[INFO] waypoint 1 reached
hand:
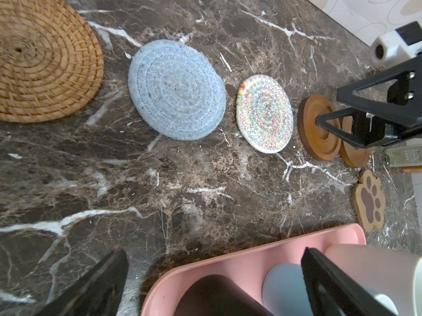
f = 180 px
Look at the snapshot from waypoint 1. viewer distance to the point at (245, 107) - 0.23 m
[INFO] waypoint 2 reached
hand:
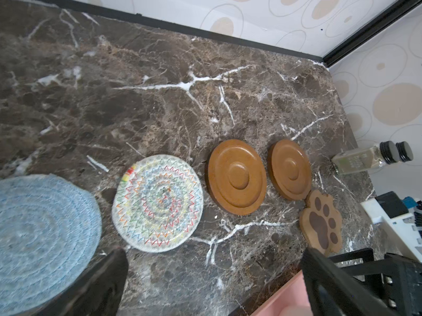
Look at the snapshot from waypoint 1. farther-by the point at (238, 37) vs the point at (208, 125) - 0.05 m
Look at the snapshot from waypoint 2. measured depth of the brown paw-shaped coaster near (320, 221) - 0.34 m
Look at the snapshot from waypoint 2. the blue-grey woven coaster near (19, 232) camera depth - 0.15 m
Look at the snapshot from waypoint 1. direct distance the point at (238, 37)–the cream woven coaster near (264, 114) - 0.11 m
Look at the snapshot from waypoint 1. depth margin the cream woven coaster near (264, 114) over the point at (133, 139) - 0.07 m
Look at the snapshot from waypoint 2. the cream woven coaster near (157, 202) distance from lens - 0.21 m
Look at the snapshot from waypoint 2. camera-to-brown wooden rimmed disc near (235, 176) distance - 0.27 m
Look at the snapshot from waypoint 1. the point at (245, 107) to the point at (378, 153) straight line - 0.41 m
